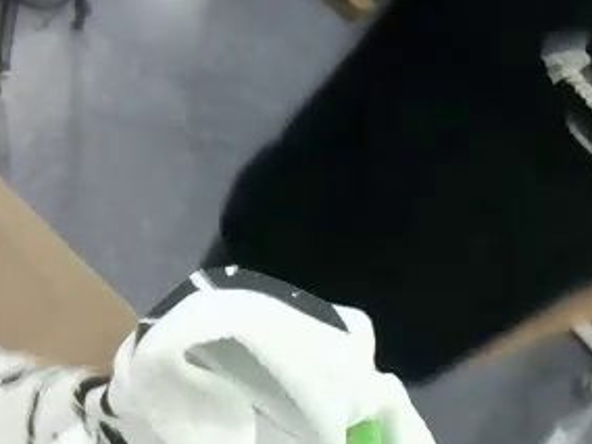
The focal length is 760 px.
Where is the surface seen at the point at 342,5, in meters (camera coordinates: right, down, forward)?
(0.137, -0.676, 2.298)

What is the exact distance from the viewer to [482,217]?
61.2 centimetres

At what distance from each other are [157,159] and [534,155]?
1.398 metres

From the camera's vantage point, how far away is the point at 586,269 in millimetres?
579

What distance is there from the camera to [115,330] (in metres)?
0.751

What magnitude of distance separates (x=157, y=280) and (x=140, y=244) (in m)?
0.093

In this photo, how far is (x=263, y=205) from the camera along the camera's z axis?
0.843 meters

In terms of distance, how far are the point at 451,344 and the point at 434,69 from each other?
293 mm

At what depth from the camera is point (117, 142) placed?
1.823m

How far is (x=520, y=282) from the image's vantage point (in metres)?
0.628

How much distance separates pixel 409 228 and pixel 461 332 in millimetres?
125

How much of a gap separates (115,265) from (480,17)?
130.1 centimetres

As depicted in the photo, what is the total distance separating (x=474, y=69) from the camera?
56.1 centimetres

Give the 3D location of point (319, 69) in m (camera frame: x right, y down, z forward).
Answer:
(0.064, -0.439, 2.160)

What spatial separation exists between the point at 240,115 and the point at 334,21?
497 mm

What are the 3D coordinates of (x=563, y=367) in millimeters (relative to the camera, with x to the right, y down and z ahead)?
(760, 411, 2036)

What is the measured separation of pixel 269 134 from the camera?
1.999 meters

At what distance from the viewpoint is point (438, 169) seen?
0.621 metres
